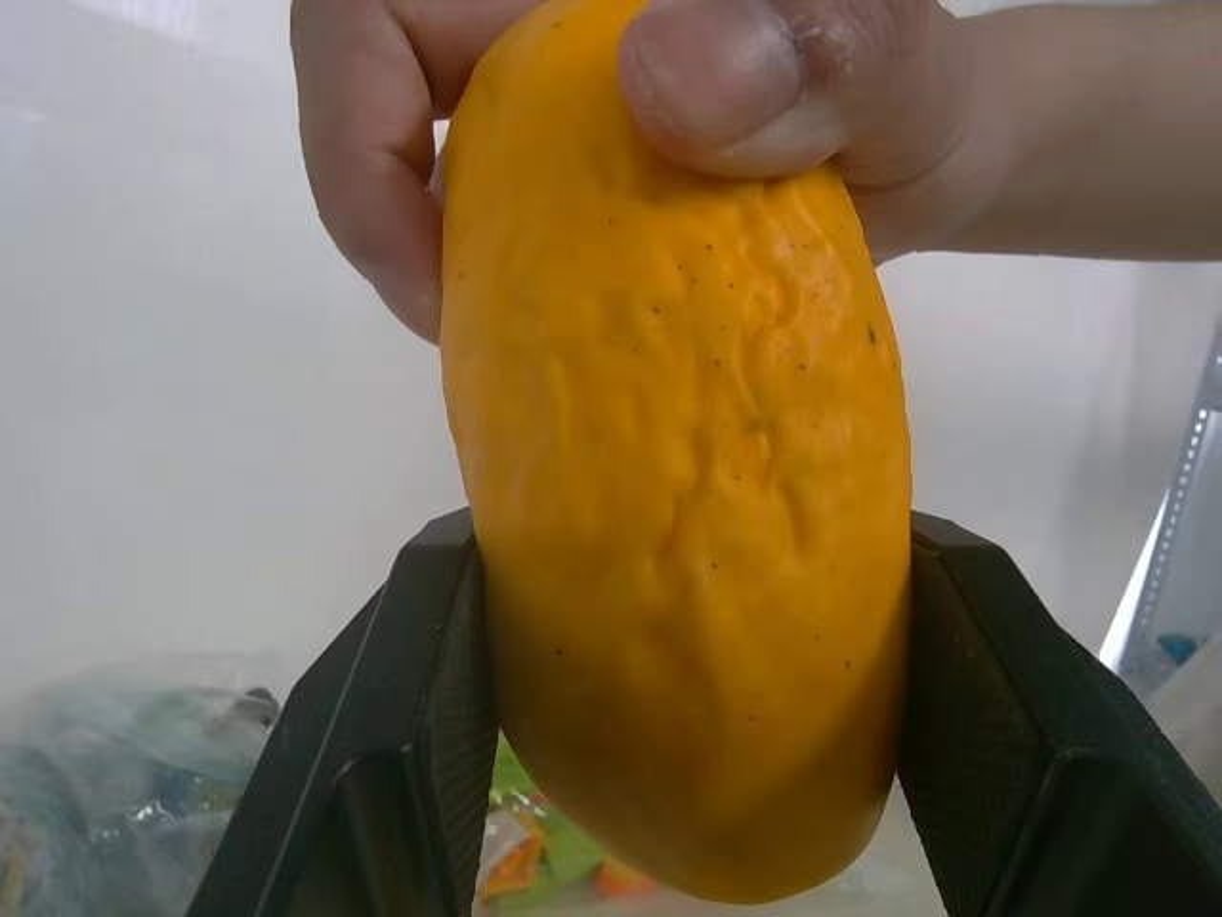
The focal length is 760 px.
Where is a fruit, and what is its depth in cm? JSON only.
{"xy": [688, 497], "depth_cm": 6.7}
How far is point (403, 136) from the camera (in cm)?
9.9
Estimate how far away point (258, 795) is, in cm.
5.9
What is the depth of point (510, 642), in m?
0.079
